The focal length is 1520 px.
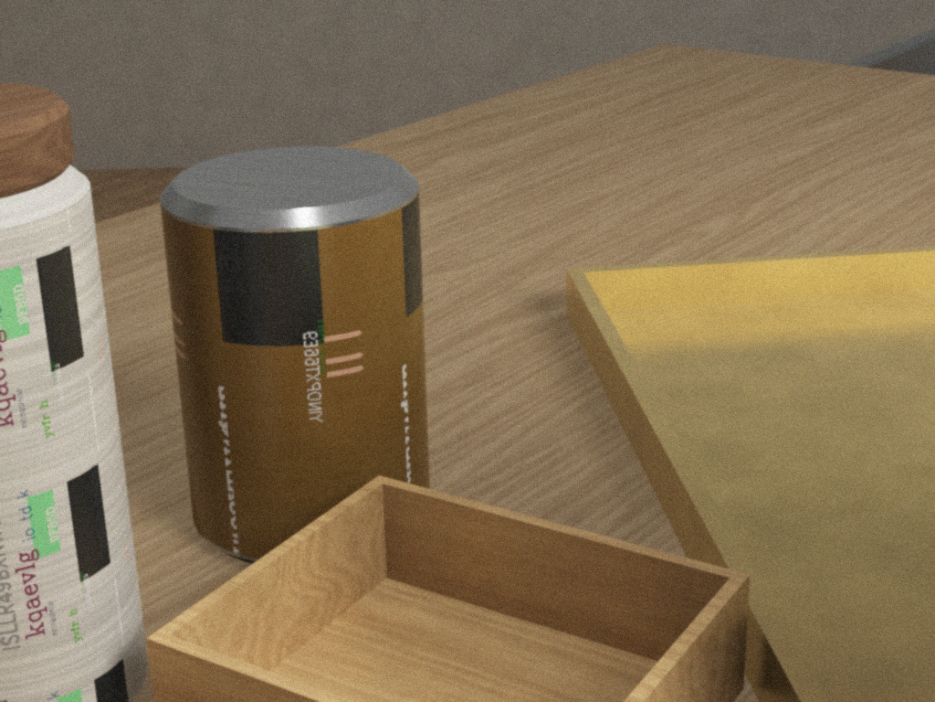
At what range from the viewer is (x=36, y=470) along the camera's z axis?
33.7 centimetres

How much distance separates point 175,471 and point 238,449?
85 millimetres

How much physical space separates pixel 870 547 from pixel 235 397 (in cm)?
18.9

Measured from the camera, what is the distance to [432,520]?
1.373ft

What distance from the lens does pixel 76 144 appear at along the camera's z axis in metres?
3.372

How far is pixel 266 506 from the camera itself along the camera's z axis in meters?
0.435

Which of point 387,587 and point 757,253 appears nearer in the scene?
point 387,587

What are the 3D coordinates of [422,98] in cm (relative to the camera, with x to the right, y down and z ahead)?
(-9.9, -55.5, 333.9)

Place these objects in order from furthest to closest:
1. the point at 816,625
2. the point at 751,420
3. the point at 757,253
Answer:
the point at 757,253
the point at 751,420
the point at 816,625

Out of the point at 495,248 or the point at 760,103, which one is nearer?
the point at 495,248

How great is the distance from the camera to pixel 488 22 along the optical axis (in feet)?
10.754

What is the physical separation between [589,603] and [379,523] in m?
0.065

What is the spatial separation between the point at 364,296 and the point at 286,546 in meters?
0.072

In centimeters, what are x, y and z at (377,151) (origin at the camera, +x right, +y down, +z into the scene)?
(-5.3, -11.7, 88.8)

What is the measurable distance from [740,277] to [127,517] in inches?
13.12

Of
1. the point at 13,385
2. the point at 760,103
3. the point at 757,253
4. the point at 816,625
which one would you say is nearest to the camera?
the point at 13,385

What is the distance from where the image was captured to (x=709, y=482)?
48.6cm

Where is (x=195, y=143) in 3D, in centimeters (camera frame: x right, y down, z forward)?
(-60.3, -46.1, 337.3)

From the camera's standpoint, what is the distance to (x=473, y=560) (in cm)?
41.6

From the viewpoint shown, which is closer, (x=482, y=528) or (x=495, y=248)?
(x=482, y=528)

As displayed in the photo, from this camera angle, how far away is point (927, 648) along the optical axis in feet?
1.300

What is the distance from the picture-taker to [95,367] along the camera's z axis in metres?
0.346

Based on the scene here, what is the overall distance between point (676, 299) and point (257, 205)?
10.42 inches
